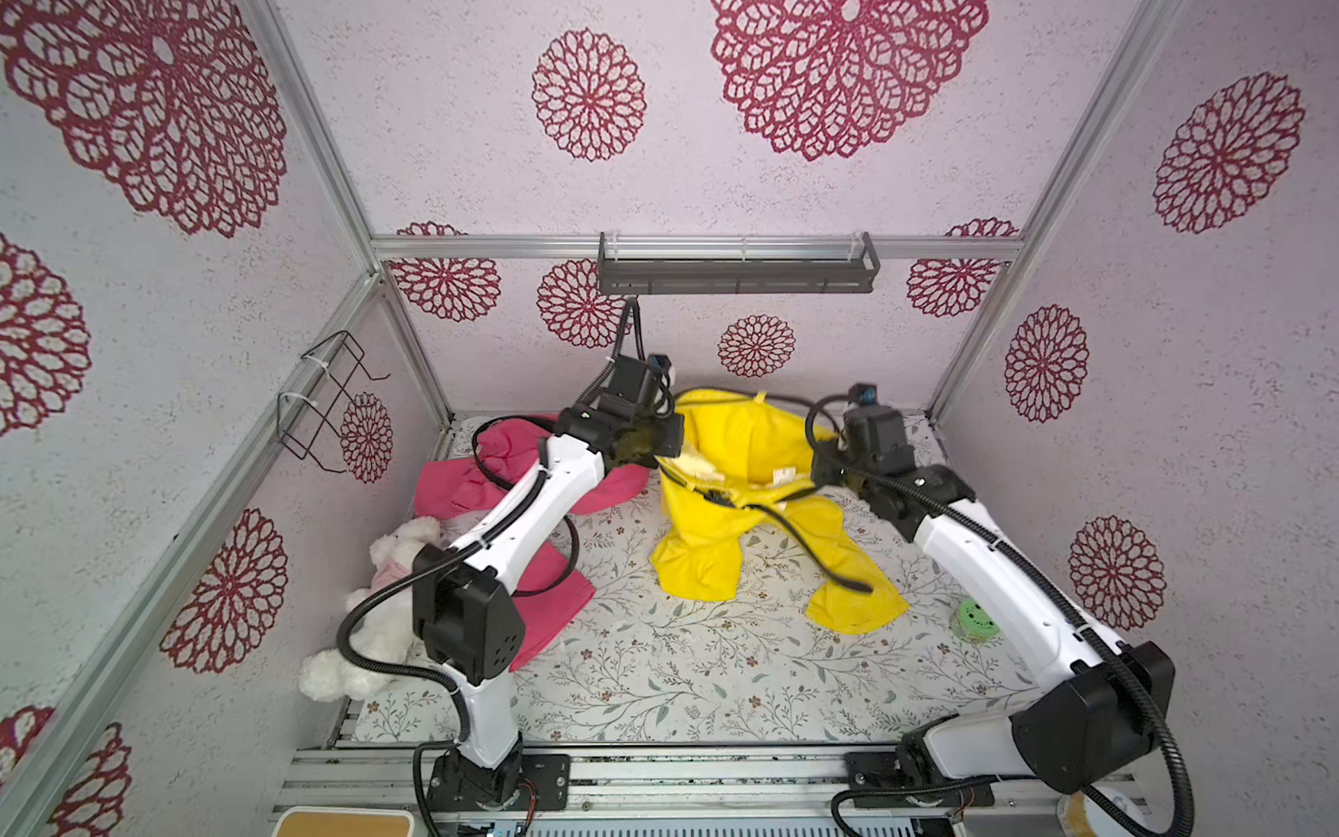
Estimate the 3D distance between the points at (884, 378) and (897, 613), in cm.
55.5
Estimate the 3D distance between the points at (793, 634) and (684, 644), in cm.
19.0
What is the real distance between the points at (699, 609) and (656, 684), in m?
0.15
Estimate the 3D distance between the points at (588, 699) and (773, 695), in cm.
29.5
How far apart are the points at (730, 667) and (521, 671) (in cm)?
34.7
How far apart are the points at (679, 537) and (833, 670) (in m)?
0.34
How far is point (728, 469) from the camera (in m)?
0.89
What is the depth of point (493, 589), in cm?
45.8
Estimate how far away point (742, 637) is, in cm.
89.8
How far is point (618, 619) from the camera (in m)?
0.92
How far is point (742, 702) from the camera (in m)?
0.83
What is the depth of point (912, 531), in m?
0.55
